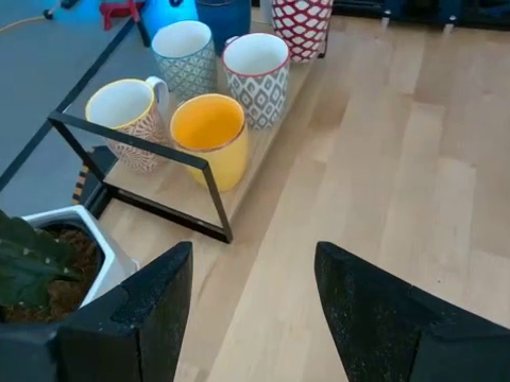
Tell me the sideways distance I'd have to cover to line up with the grey-patterned mug at (183, 49). Answer: 6 centimeters to the left
Please tell me the depth of the grey-patterned mug at (183, 49) as seen from the camera. Answer: 48 centimeters
how far is the grey-patterned mug at (183, 49) off the gripper line vertically in the hand cam Answer: 8 centimeters up
